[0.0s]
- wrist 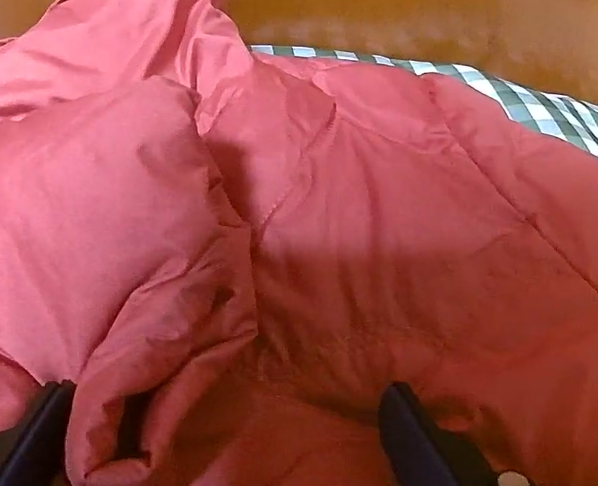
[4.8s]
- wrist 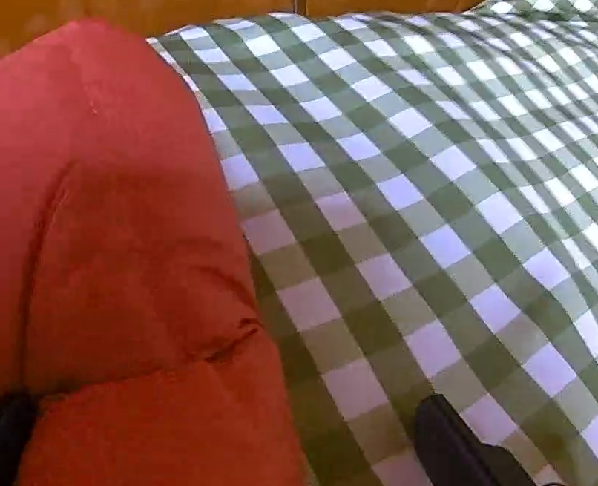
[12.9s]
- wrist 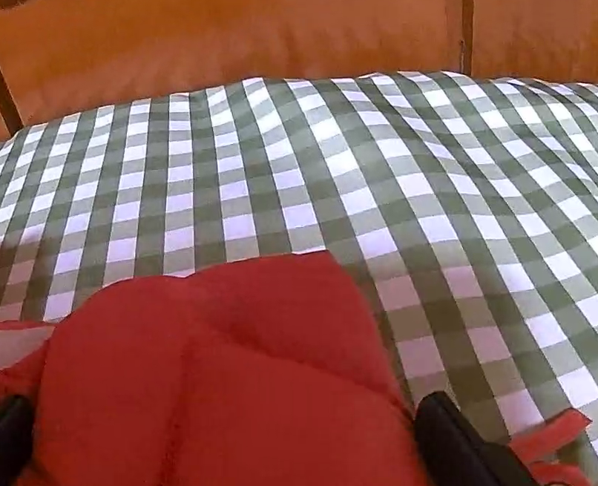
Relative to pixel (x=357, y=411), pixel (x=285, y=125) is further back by 0.193 metres.
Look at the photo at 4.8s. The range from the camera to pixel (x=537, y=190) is 0.201 metres.
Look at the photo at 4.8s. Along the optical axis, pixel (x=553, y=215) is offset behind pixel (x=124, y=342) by 0.095 metres.
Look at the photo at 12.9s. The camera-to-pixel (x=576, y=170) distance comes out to 0.264 metres.
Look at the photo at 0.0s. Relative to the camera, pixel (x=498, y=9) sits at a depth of 0.271 metres.
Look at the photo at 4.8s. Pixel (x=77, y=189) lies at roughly 0.100 metres from the camera.
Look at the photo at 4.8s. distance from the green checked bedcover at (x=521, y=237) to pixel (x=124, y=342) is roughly 0.159 metres
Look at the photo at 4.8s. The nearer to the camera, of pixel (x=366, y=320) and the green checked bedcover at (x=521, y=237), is pixel (x=366, y=320).
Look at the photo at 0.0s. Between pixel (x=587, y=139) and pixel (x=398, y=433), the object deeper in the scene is pixel (x=587, y=139).
